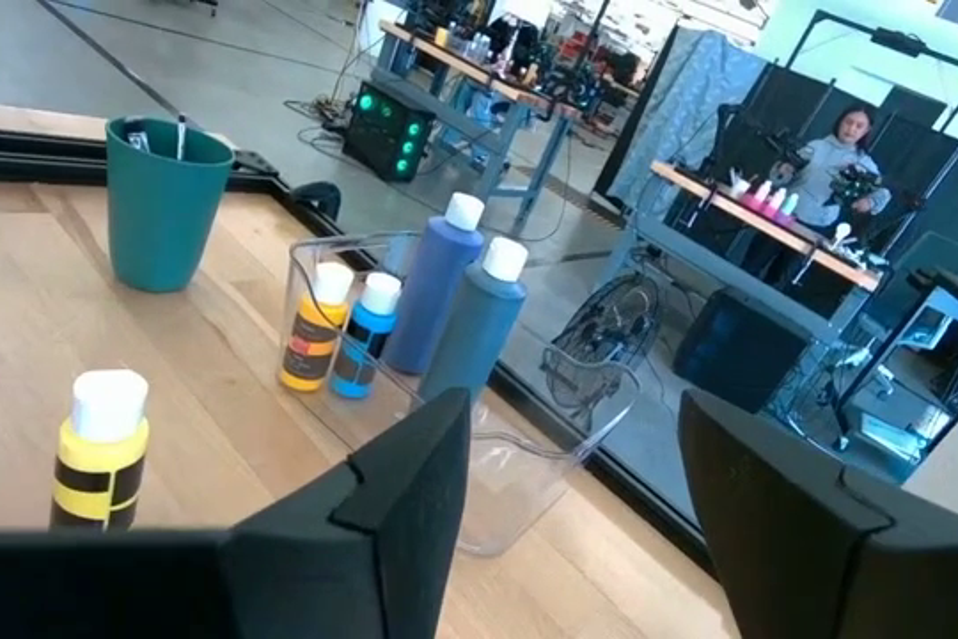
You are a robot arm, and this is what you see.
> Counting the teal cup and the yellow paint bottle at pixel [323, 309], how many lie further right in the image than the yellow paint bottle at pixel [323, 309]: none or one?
none
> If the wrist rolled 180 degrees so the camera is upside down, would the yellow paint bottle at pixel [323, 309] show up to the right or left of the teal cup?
left
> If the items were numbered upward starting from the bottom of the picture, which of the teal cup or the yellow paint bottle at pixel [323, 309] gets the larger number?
the teal cup
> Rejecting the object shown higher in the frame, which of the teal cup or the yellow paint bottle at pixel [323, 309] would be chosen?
the yellow paint bottle
